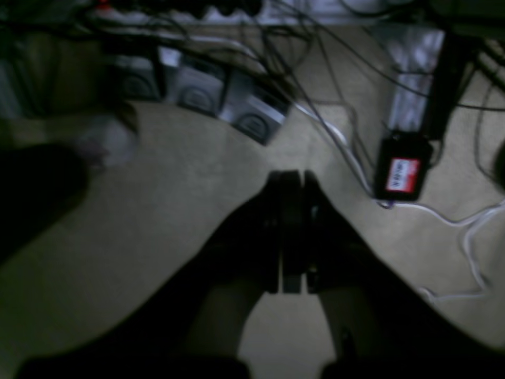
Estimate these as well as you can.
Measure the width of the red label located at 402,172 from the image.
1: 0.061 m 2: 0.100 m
1

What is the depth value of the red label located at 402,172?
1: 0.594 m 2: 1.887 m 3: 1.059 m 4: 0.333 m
1

